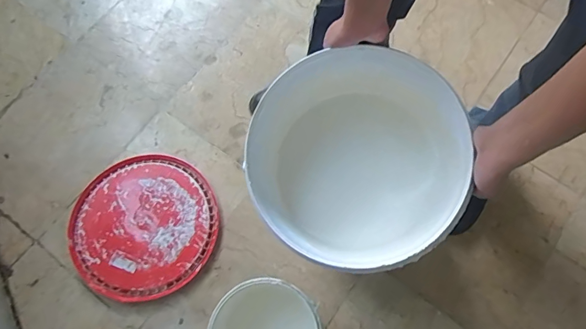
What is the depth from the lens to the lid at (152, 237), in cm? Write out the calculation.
Edges: (67, 227), (219, 227)
Real size across the line of sight: about 32.8 cm
Size in pixels = 219 - 67 = 152 px
Focal length: about 420 px
Distance = focal length * real size / size in pixels = 420 * 32.8 / 152 = 90.6 cm
